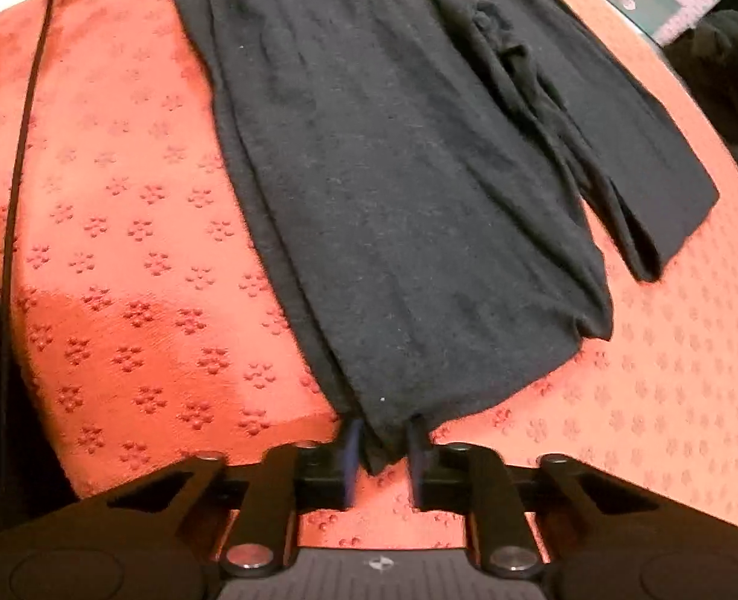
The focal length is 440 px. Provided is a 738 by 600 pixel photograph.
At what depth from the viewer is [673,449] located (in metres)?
0.230

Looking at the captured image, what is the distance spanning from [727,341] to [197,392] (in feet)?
1.203

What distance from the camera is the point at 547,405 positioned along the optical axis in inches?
8.27

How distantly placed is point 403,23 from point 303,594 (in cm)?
28.2

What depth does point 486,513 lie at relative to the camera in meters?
0.066

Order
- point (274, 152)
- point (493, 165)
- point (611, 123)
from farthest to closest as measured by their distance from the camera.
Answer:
point (611, 123)
point (493, 165)
point (274, 152)

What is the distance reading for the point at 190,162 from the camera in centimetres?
18.3

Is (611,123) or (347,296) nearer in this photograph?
(347,296)

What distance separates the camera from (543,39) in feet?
0.924

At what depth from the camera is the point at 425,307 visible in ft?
0.613

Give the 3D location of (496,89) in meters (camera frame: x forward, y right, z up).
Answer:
(0.240, 0.075, 0.126)

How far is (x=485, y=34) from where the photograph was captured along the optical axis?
0.246m

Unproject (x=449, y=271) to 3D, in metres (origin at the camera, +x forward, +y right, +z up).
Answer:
(0.198, 0.036, 0.013)

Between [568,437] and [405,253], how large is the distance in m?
0.127

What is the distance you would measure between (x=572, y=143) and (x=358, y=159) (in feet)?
0.449

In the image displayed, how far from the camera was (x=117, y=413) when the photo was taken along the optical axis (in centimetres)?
14.6

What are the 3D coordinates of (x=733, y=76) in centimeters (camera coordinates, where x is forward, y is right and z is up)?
(30.9, 37.7, 24.0)

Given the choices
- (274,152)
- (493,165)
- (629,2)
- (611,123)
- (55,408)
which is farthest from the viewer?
(629,2)

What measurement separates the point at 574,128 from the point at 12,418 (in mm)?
327

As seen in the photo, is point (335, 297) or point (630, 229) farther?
point (630, 229)

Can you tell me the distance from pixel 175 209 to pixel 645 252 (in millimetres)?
262

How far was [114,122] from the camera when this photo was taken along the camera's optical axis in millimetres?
178

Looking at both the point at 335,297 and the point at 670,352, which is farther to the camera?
the point at 670,352
